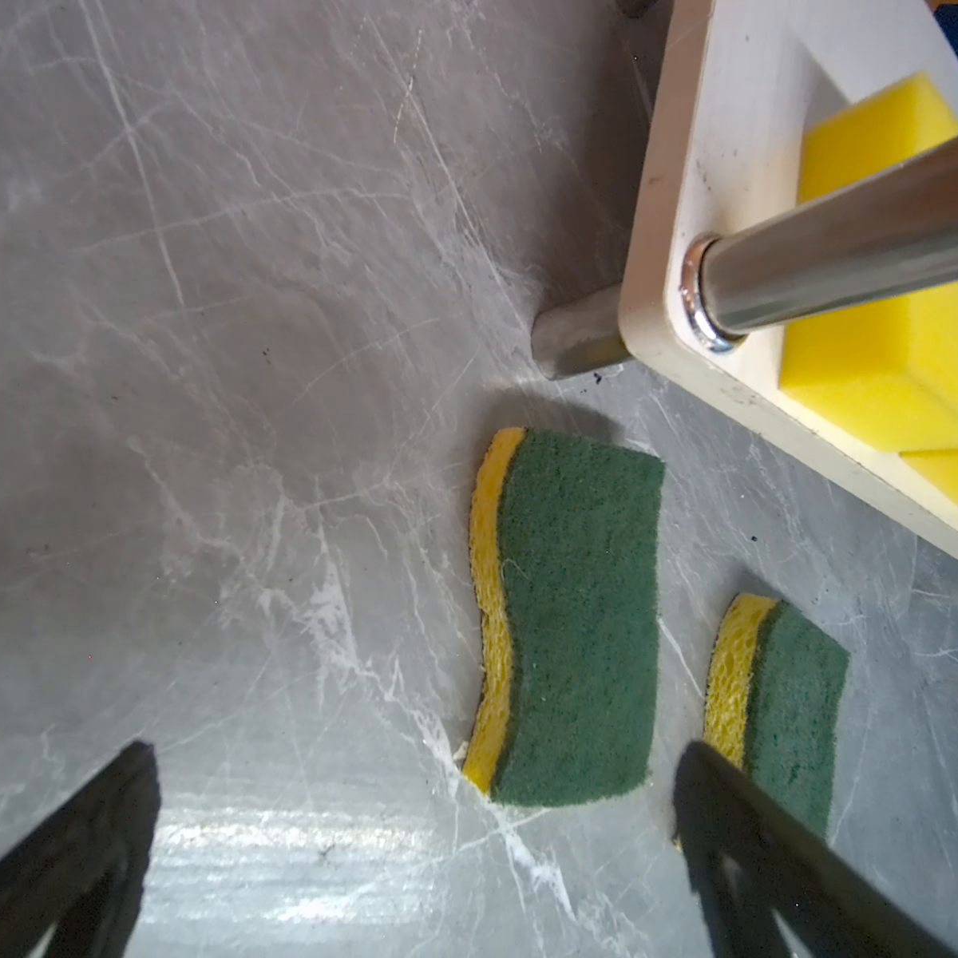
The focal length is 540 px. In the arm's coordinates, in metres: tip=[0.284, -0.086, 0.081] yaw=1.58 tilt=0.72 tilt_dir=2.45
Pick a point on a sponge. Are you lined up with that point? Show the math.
Sponge: at (568, 493)
Spot straight below the gripper: (292, 671)
Offset right in the picture: about 0.085 m
Offset up in the picture: about 0.049 m
Picture right, in the arm's axes = (cos(yaw), sin(yaw)) = (cos(1.58), sin(1.58)) = (-0.009, 1.000)
Picture up, in the arm's axes = (-sin(yaw), cos(yaw)) = (-1.000, -0.009)
Move = offset right * picture right + offset up * picture up = 0.085 * (-0.009, 1.000) + 0.049 * (-1.000, -0.009) = (-0.050, 0.085) m
New position = tip + move = (0.284, -0.086) + (-0.050, 0.085) = (0.234, -0.001) m
Length of the move = sqrt((-0.050)^2 + 0.085^2) = 0.099 m
Lined up (within 0.02 m)? 0.099 >= 0.02, so no
